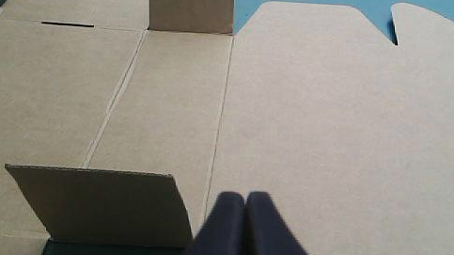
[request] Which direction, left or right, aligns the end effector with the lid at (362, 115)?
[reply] right
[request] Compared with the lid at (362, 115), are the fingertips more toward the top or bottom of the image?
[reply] bottom
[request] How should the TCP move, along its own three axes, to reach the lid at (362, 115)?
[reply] right 0.110 metres; down 0.087 metres; forward 0.287 metres
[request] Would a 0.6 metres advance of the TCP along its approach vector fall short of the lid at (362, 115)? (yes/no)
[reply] no
